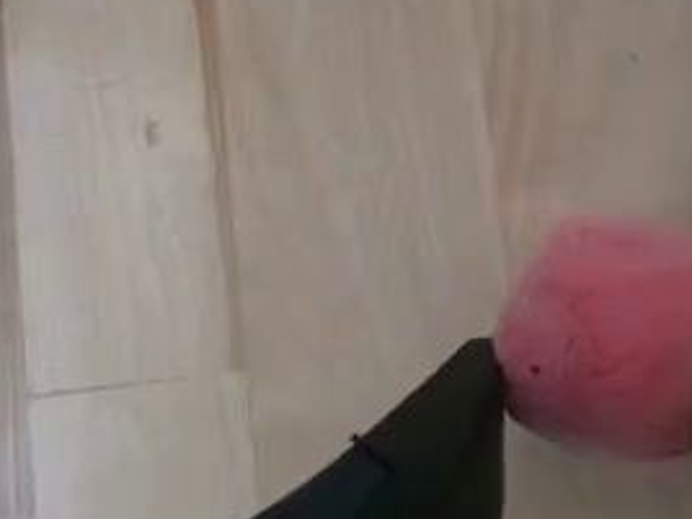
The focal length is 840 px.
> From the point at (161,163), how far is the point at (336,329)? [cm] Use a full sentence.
In the real scene, the point at (161,163) and the point at (336,329) are separated by 4.5 centimetres, point to point.
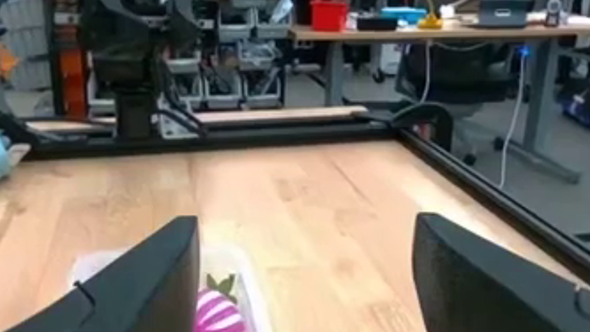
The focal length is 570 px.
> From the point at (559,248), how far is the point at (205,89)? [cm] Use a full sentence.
In the real scene, the point at (559,248) and the point at (205,89) are separated by 227.1 centimetres, point to point.
